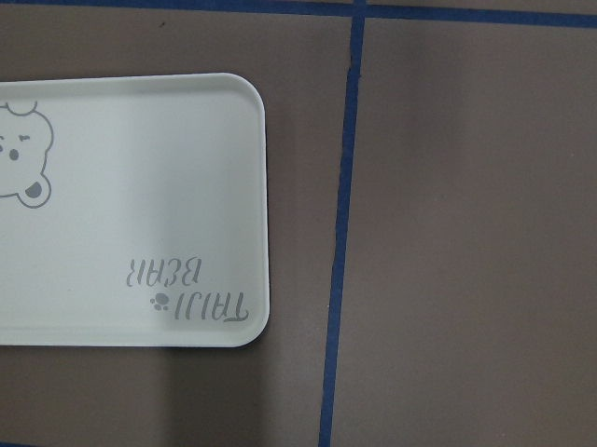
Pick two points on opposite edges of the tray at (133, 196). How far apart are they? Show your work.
Physical size ≈ 22.4 cm
Opposite edges: (134, 77), (134, 345)
Size in pixels = 345 - 77 = 268 px
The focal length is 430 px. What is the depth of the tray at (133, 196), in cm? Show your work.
Depth = focal length · physical size / size in pixels = 430 · 22.4 / 268 = 35.9 cm
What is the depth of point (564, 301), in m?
0.349
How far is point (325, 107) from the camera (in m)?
0.349
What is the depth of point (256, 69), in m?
0.350
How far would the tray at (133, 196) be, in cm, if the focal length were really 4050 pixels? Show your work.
Depth = focal length · physical size / size in pixels = 4050 · 22.4 / 268 = 338.5 cm
